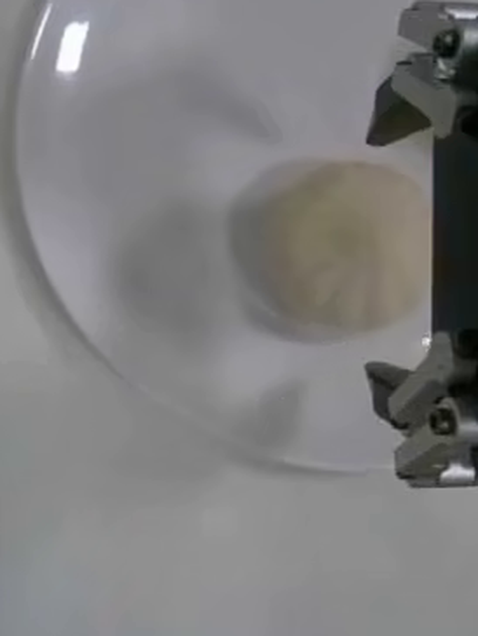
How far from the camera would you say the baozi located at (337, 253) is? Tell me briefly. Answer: Roughly 27.7 cm.
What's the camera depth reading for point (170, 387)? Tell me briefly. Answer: 26.9 cm from the camera.
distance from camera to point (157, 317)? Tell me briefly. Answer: 27.1 cm.
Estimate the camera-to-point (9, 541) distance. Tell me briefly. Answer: 28.6 cm.
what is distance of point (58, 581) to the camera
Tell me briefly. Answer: 28.5 cm.
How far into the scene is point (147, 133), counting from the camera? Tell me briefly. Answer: Roughly 27.6 cm.
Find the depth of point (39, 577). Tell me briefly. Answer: About 28.5 cm from the camera.
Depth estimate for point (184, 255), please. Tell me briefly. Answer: 27.6 cm or so.
